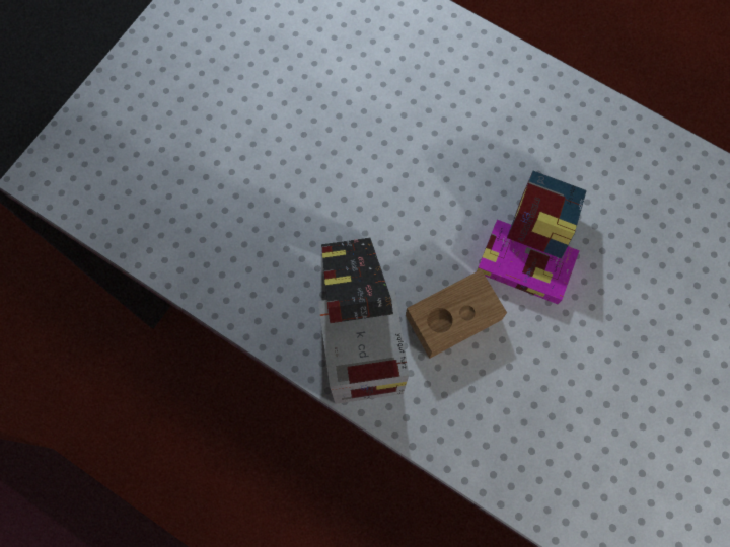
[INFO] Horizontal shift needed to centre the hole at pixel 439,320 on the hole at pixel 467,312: 33 millimetres
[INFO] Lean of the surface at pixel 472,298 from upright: 90 deg
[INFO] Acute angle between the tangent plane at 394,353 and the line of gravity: 90 deg
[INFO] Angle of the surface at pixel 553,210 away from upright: 66 deg
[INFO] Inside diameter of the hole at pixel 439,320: 30 millimetres
